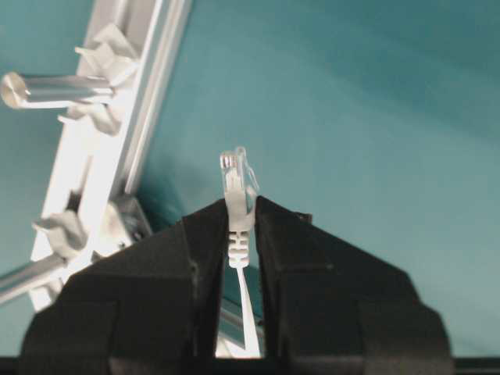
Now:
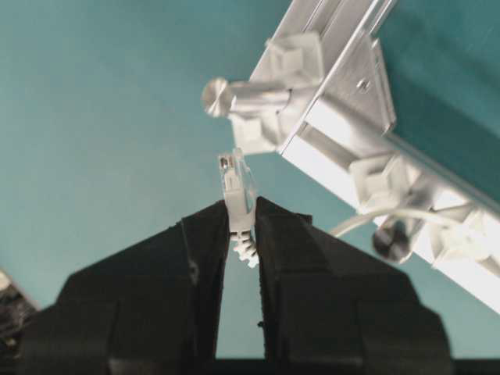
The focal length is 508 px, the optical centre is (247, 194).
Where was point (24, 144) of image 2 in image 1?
out of view
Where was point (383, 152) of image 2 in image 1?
hidden
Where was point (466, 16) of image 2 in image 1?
[197, 171]
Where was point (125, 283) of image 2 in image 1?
on the gripper
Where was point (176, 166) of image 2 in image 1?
[12, 317]
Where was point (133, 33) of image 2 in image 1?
out of view
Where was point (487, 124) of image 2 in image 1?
hidden
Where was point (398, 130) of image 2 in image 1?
hidden
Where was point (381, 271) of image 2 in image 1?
on the gripper
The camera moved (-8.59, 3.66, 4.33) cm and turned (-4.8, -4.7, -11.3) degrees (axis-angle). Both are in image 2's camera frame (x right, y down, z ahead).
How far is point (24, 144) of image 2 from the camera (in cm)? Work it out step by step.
Same point in image 1: out of view, so can't triangulate
Depth ≈ 32.4 cm
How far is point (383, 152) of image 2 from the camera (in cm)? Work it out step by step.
Same point in image 1: hidden, so can't triangulate
Depth ≈ 19.3 cm
